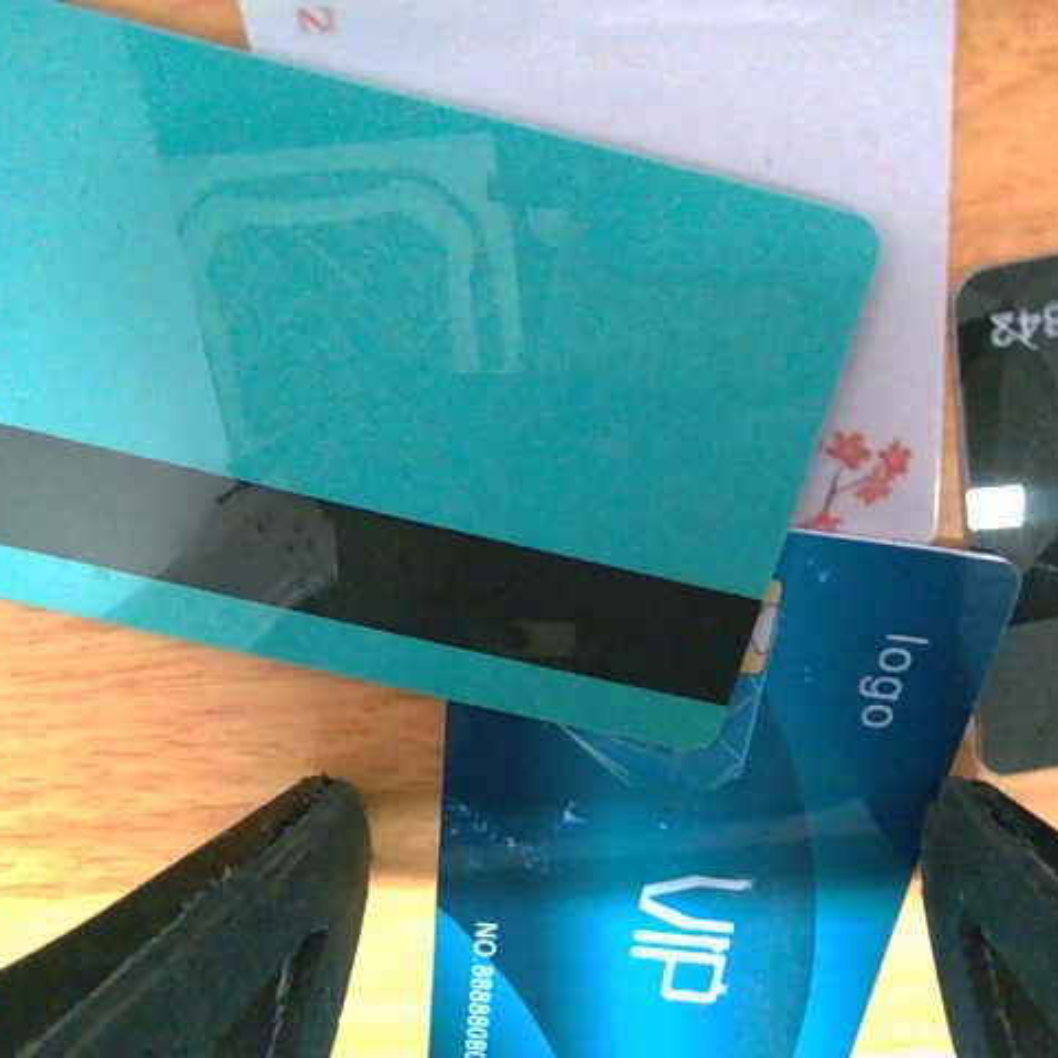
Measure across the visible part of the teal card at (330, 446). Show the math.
Real size ≈ 5.4 cm
Edge pixels: (276, 654), (422, 102)
Size in pixels = √((422 − 276)² + (654 − 102)²) = 571 px
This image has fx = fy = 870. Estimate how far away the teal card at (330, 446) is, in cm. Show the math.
Depth = focal length × real size ÷ size in pixels = 870 × 5.4 ÷ 571 = 8.2 cm
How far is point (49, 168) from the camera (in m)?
0.070
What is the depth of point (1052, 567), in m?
0.083
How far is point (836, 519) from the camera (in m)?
0.081
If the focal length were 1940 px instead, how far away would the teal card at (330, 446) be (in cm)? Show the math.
Depth = focal length × real size ÷ size in pixels = 1940 × 5.4 ÷ 571 = 18.3 cm
